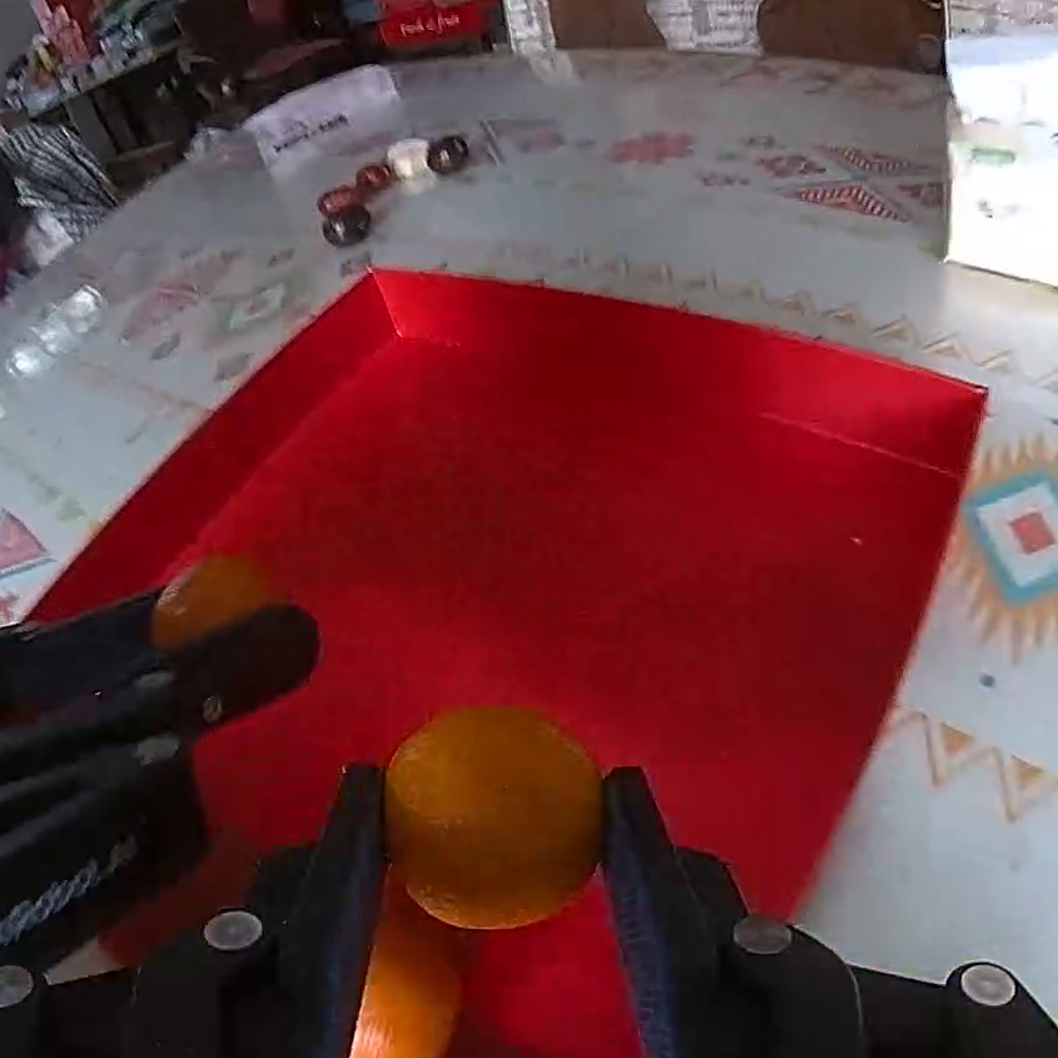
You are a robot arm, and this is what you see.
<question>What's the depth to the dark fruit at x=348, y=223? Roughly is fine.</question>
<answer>38 cm.</answer>
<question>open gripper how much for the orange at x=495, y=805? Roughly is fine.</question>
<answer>3 cm.</answer>
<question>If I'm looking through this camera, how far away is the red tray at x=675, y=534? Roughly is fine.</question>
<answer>21 cm.</answer>
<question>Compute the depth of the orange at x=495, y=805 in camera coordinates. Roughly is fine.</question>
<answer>11 cm.</answer>
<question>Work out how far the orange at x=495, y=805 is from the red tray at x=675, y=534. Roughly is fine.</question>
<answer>12 cm.</answer>
